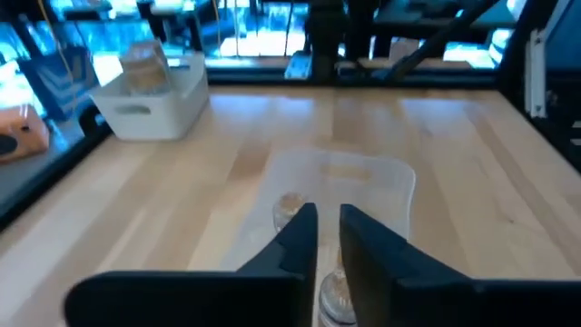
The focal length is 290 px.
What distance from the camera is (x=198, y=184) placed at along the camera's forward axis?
400mm

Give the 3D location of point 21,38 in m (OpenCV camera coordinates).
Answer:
(-2.145, -1.011, 2.299)

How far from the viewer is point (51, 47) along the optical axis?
2.353 meters

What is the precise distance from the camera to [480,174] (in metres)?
0.391

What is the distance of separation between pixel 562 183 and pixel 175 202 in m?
0.496

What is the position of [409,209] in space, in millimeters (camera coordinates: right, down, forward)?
(139, 51, 349)

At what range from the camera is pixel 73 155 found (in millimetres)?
444

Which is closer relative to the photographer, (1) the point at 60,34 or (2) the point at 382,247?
(2) the point at 382,247

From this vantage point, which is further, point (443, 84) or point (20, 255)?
point (443, 84)

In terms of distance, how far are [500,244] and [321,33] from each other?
1.476ft

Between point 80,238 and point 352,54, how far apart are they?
2.779ft

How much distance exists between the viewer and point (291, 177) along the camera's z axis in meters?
0.404

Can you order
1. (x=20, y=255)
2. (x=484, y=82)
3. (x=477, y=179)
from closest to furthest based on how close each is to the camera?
1. (x=20, y=255)
2. (x=477, y=179)
3. (x=484, y=82)

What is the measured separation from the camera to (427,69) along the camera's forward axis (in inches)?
24.85

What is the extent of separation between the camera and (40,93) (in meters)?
2.355

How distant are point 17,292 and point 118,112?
0.892 ft

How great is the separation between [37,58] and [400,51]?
2719 mm

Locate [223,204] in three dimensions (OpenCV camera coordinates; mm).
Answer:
(-87, 48, 369)

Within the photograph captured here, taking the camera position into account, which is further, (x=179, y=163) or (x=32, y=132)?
(x=32, y=132)

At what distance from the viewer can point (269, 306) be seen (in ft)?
0.115

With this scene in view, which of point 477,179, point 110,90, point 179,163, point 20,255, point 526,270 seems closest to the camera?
point 526,270

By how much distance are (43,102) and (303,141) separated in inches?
113.94

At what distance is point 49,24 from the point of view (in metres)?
1.843
